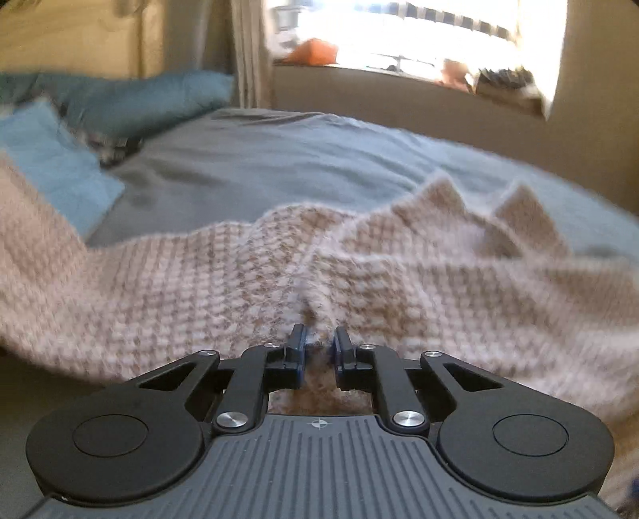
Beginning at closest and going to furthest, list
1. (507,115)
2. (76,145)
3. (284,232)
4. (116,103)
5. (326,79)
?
(284,232), (76,145), (116,103), (507,115), (326,79)

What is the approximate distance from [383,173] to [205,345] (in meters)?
0.362

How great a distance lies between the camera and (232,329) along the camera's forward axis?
18.2 centimetres

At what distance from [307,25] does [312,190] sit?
2.089m

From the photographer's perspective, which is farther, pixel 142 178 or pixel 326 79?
pixel 326 79

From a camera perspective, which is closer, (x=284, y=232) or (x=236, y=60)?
(x=284, y=232)

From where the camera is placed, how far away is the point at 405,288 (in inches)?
7.80

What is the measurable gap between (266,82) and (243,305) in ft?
5.008

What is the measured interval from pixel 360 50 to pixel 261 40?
2.753 ft

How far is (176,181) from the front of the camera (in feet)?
1.276

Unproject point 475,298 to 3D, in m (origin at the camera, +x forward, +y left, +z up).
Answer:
(0.202, -0.116, -0.026)

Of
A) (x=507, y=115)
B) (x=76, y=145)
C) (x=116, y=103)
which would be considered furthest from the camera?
(x=507, y=115)

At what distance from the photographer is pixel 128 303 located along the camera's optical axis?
0.195 metres

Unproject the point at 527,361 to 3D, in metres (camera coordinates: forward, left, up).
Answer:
(0.162, -0.143, -0.068)

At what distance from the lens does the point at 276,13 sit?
151.9 centimetres

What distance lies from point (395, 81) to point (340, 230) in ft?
4.182

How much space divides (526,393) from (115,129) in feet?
2.377

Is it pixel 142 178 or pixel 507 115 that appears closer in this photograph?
pixel 142 178

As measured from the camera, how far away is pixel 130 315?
186 mm

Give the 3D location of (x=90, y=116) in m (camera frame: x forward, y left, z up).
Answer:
(0.433, 0.484, 0.310)

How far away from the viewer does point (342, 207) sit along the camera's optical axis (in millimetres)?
337

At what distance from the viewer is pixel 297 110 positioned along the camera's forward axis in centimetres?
142.2

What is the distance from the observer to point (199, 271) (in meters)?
0.230
